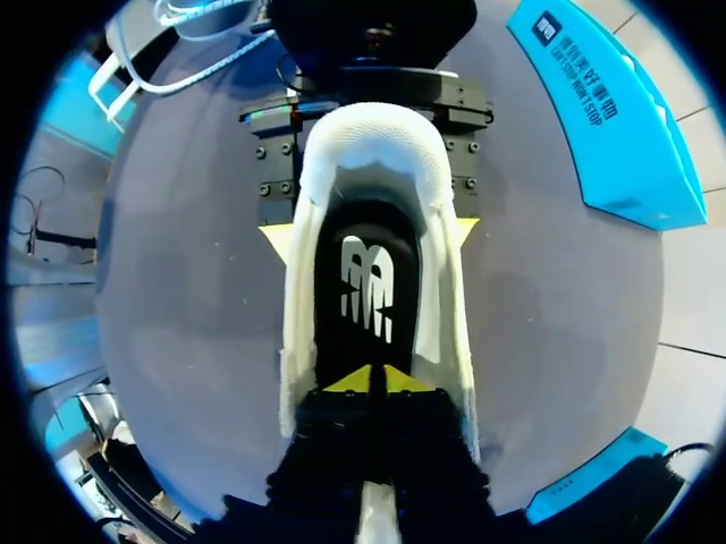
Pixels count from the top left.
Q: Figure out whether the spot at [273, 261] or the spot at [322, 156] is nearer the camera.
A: The spot at [322, 156]
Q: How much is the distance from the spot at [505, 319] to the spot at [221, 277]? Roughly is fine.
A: 9 inches
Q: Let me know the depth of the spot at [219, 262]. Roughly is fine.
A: 6 inches
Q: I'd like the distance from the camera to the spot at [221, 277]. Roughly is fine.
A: 6 inches
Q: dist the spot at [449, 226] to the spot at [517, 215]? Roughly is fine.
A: 6 inches
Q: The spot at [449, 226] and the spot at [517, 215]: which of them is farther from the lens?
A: The spot at [517, 215]
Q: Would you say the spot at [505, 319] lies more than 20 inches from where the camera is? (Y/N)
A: N
